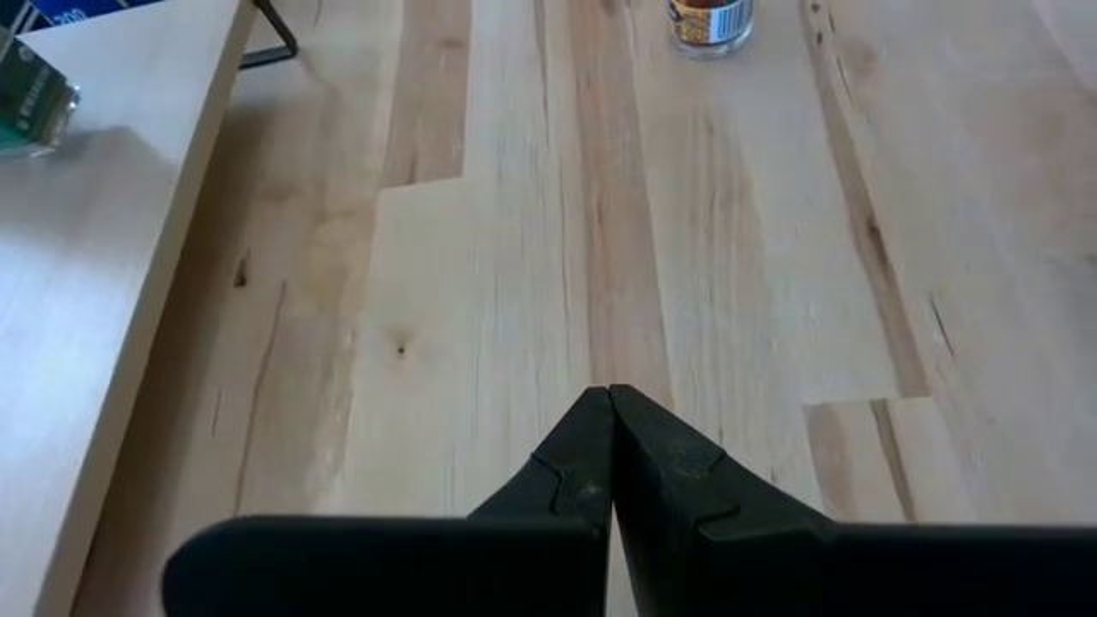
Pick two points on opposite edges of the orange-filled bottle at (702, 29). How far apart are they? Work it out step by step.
Real span ≈ 3.7 cm
Edge pixels: (672, 29), (751, 29)
Span in pixels = 751 − 672 = 79 px
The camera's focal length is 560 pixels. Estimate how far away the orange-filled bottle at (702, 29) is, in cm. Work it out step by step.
Distance from the camera = focal length × real span ÷ span in pixels = 560 × 3.7 ÷ 79 = 26.2 cm
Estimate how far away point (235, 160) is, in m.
0.312
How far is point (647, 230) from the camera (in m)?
0.238
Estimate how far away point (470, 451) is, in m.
0.213
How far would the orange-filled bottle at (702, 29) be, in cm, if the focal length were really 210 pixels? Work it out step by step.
Distance from the camera = focal length × real span ÷ span in pixels = 210 × 3.7 ÷ 79 = 9.8 cm
